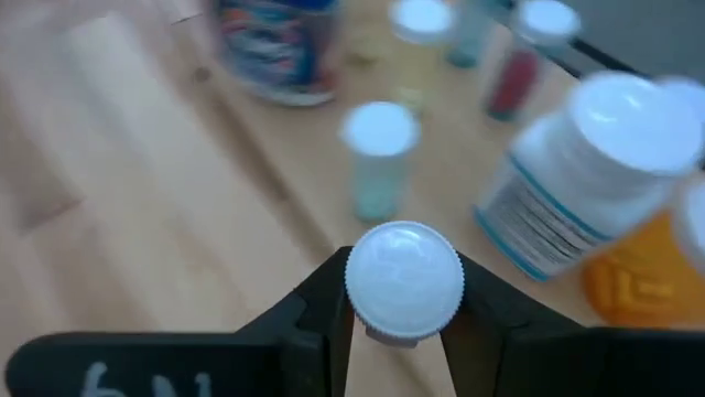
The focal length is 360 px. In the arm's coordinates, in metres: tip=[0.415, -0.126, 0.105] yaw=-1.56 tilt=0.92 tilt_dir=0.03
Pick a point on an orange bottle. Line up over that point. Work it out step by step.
Orange bottle: at (644, 276)
Going straight down, the gripper lands at: (392, 262)
Error right in the picture ~ 0.101 m
Error up in the picture ~ 0.007 m (measured parallel to the ground, though from here the point appears below the landing spot)
Picture right, in the arm's axes = (cos(yaw), sin(yaw)) = (cos(-1.56), sin(-1.56)) = (0.011, -1.000)
Picture up, in the arm's axes = (-sin(yaw), cos(yaw)) = (1.000, 0.011)
Move = error right * picture right + error up * picture up = 0.101 * (0.011, -1.000) + 0.007 * (1.000, 0.011) = (0.008, -0.101) m
Target = tip + move = (0.415, -0.126) + (0.008, -0.101) = (0.423, -0.227) m
Distance to move = sqrt(0.008**2 + (-0.101)**2) = 0.101 m
Lined up already (within 0.02 m)? 0.101 >= 0.02, so no
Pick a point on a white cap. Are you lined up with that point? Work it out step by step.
White cap: at (404, 281)
Going straight down, the gripper lands at: (392, 262)
Error right in the picture ~ 0.001 m
Error up in the picture ~ -0.015 m
Picture right, in the arm's axes = (cos(yaw), sin(yaw)) = (cos(-1.56), sin(-1.56)) = (0.011, -1.000)
Picture up, in the arm's axes = (-sin(yaw), cos(yaw)) = (1.000, 0.011)
Move = error right * picture right + error up * picture up = 0.001 * (0.011, -1.000) + (-0.015) * (1.000, 0.011) = (-0.015, -0.001) m
Target = tip + move = (0.415, -0.126) + (-0.015, -0.001) = (0.400, -0.127) m
Distance to move = sqrt((-0.015)**2 + (-0.001)**2) = 0.015 m
Lined up (within 0.02 m)? 0.015 < 0.02, so yes
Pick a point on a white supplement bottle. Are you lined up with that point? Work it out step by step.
White supplement bottle: at (596, 161)
Going straight down, the gripper lands at: (392, 262)
Error right in the picture ~ 0.062 m
Error up in the picture ~ 0.025 m
Picture right, in the arm's axes = (cos(yaw), sin(yaw)) = (cos(-1.56), sin(-1.56)) = (0.011, -1.000)
Picture up, in the arm's axes = (-sin(yaw), cos(yaw)) = (1.000, 0.011)
Move = error right * picture right + error up * picture up = 0.062 * (0.011, -1.000) + 0.025 * (1.000, 0.011) = (0.026, -0.062) m
Target = tip + move = (0.415, -0.126) + (0.026, -0.062) = (0.441, -0.188) m
Distance to move = sqrt(0.026**2 + (-0.062)**2) = 0.067 m
Lined up (within 0.02 m)? 0.067 >= 0.02, so no
